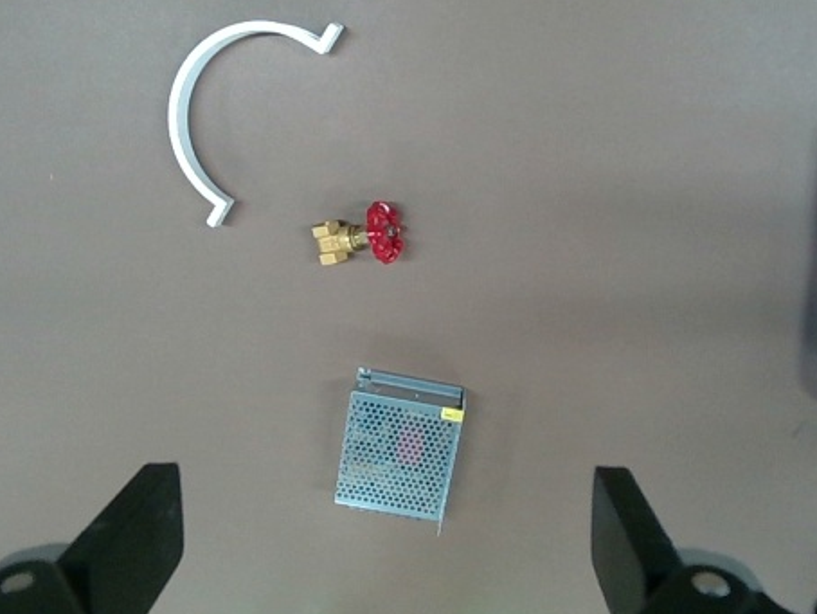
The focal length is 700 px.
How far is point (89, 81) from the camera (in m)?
0.595
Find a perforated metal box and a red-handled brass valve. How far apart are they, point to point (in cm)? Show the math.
Perforated metal box: pixel (402, 427), depth ≈ 60.8 cm
Red-handled brass valve: pixel (339, 238), depth ≈ 58.9 cm
Gap across the image ≈ 17.3 cm
Depth gap = 60.8 - 58.9 = 1.9 cm
Straight-line distance = √(gap across the image² + depth gap²) = √(17.3² + 1.9²) = 17.4 cm
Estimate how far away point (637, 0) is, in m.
0.563
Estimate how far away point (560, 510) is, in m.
0.653
